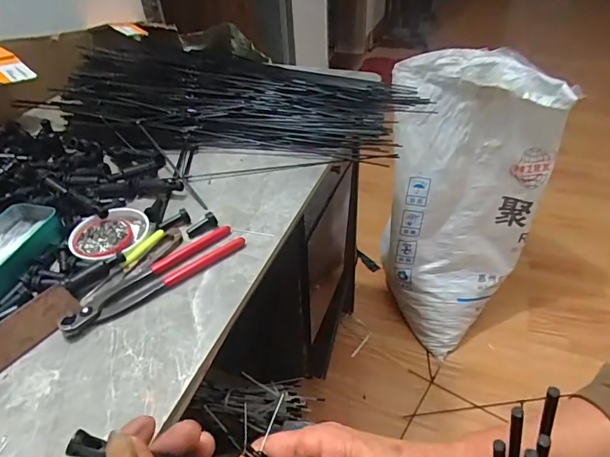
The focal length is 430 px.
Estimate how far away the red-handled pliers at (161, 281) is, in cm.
45.7
